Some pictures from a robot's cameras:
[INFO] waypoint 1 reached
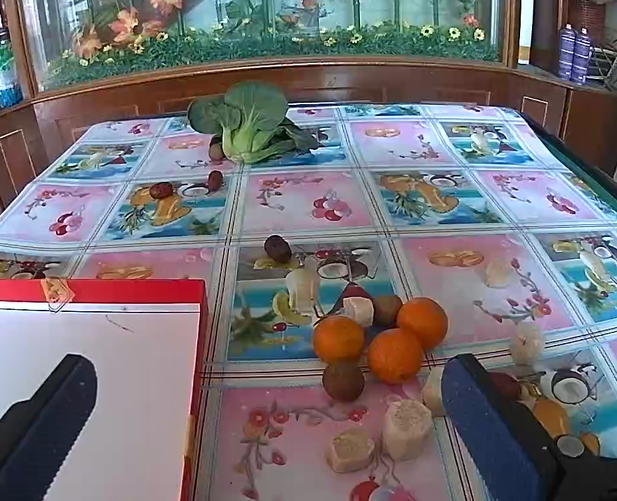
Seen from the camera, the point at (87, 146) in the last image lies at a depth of 57.1 cm.
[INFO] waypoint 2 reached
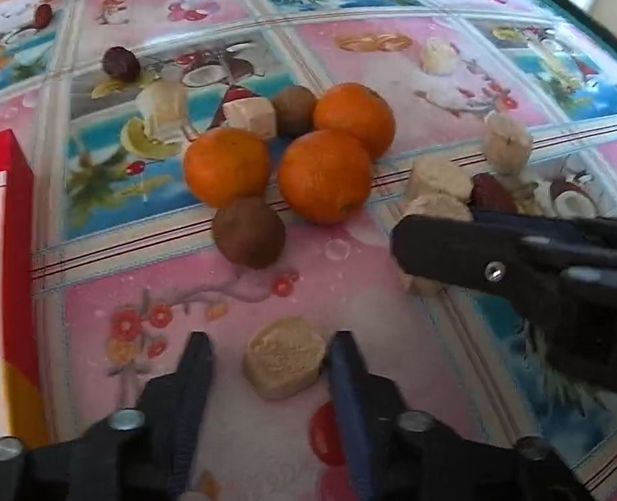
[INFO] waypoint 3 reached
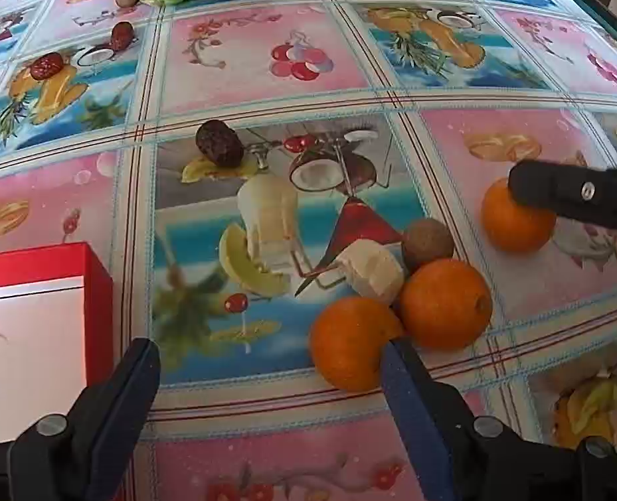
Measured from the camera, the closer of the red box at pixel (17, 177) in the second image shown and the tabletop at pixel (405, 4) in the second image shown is the red box.
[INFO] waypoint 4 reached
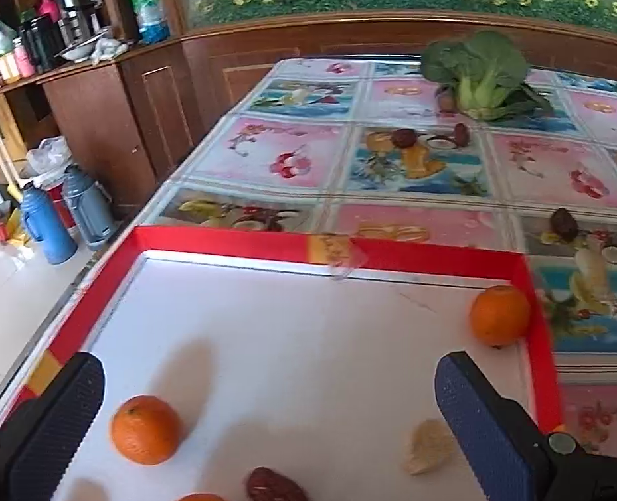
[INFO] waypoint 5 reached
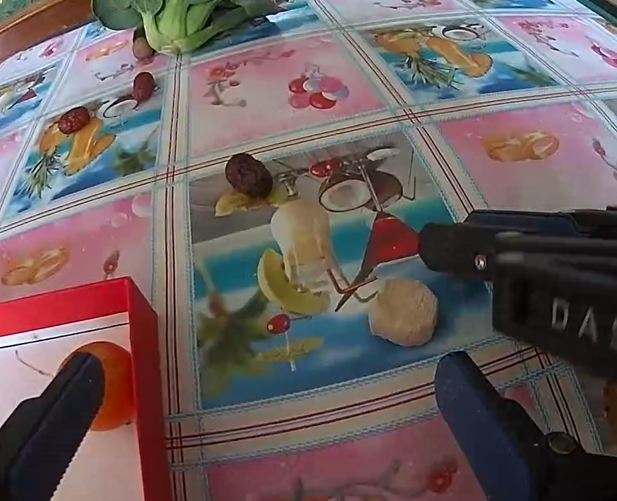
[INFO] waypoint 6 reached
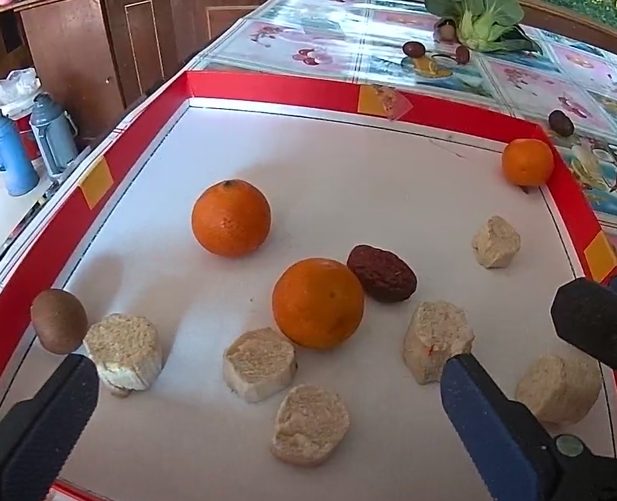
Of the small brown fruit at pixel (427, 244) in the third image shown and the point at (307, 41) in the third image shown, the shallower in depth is the small brown fruit at pixel (427, 244) in the third image shown.
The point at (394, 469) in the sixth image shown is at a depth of 12.1 cm.
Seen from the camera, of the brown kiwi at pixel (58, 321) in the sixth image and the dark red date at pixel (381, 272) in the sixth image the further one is the dark red date.
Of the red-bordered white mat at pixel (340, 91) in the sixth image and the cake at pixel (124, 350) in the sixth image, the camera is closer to the cake.
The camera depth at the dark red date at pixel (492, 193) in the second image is 15.4 cm.
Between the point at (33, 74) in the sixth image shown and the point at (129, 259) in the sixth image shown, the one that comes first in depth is the point at (129, 259) in the sixth image shown.
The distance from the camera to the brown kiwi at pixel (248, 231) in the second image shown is 13.1 cm.
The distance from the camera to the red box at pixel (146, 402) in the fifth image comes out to 12.5 cm.
